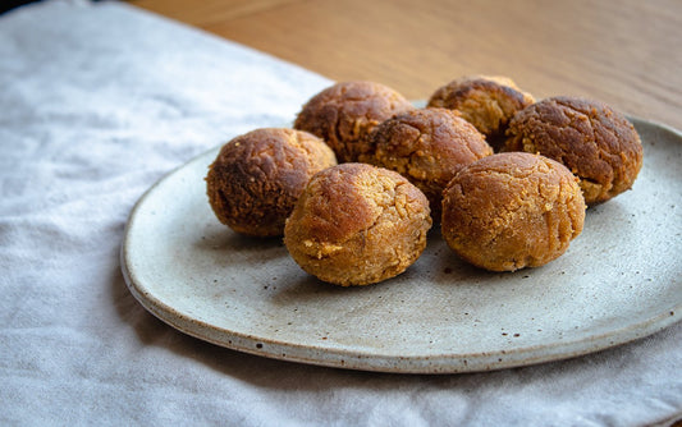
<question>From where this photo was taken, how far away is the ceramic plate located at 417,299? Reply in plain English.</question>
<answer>Looking through the camera, the ceramic plate located at 417,299 is about 399 millimeters away.</answer>
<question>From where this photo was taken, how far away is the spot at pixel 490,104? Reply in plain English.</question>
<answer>Looking through the camera, the spot at pixel 490,104 is about 459 millimeters away.</answer>
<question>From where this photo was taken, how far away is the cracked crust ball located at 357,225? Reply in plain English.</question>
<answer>Looking through the camera, the cracked crust ball located at 357,225 is about 396 millimeters away.</answer>
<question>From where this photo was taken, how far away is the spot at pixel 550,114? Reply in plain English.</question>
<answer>Looking through the camera, the spot at pixel 550,114 is about 433 millimeters away.</answer>
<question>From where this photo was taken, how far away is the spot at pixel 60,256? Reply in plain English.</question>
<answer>Looking through the camera, the spot at pixel 60,256 is about 483 millimeters away.</answer>
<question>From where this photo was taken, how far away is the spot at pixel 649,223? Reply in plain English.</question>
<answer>Looking through the camera, the spot at pixel 649,223 is about 432 millimeters away.</answer>
